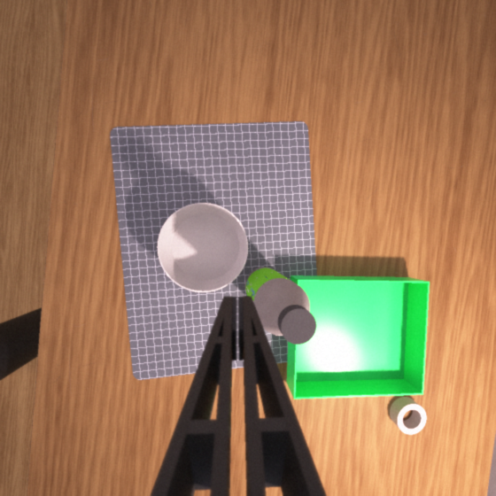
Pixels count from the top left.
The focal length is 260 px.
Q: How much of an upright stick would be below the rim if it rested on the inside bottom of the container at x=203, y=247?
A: 4.9 centimeters.
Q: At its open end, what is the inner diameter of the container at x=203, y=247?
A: 11.1 centimeters.
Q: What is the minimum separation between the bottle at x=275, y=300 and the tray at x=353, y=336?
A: 1.2 centimeters.
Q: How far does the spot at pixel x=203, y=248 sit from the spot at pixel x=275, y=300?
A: 16.8 centimeters.
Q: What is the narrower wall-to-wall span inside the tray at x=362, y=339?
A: 16.4 centimeters.
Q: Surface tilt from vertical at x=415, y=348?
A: 0 degrees.
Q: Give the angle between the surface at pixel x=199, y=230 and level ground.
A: 0 degrees.
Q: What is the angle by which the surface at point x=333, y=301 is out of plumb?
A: 90 degrees.
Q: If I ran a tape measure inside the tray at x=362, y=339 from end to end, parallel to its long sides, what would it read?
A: 19.2 centimeters.
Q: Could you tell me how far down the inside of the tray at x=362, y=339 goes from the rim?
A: 3.9 centimeters.
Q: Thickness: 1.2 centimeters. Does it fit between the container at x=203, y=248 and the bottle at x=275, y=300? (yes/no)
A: Yes.
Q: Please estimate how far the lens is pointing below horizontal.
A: 84 degrees.
